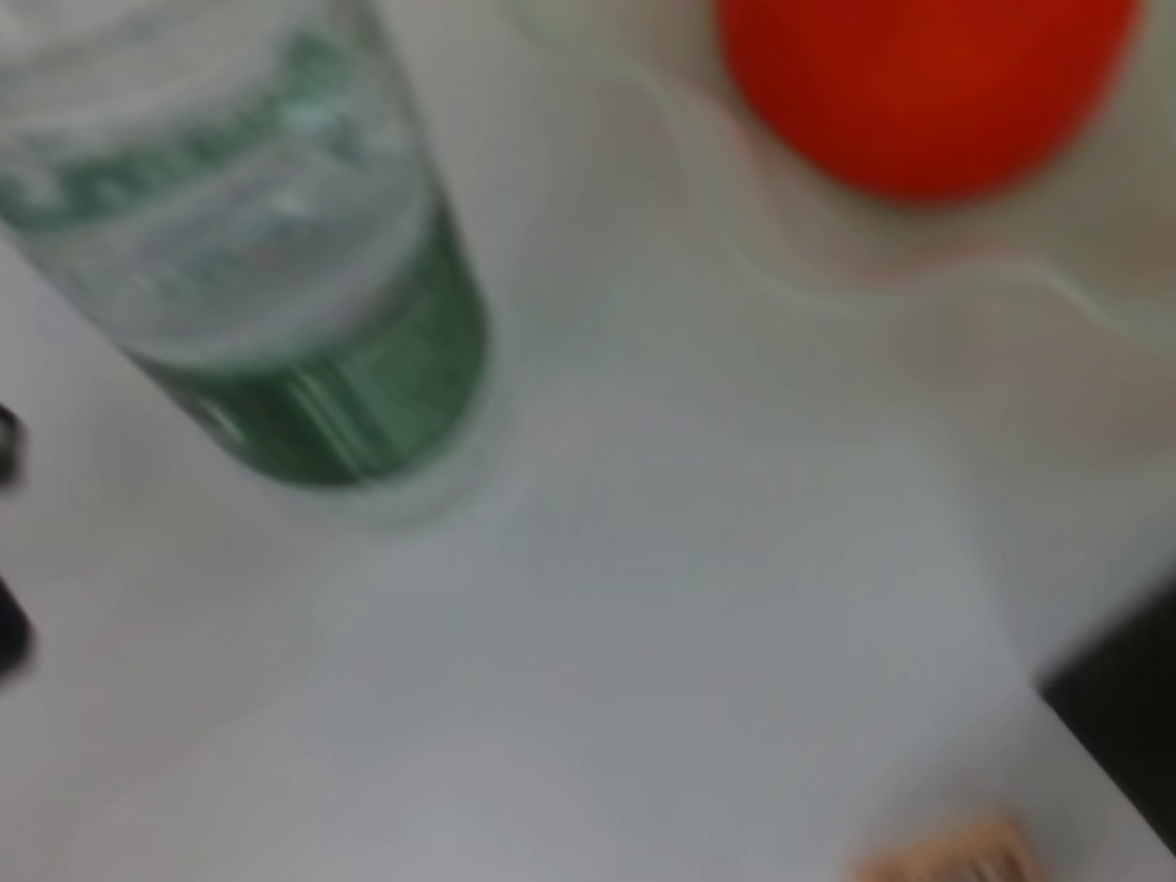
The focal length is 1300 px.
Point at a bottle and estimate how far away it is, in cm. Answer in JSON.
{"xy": [209, 166], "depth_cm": 16.1}
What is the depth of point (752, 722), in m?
0.26
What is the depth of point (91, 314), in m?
0.18
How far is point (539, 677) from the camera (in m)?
0.26
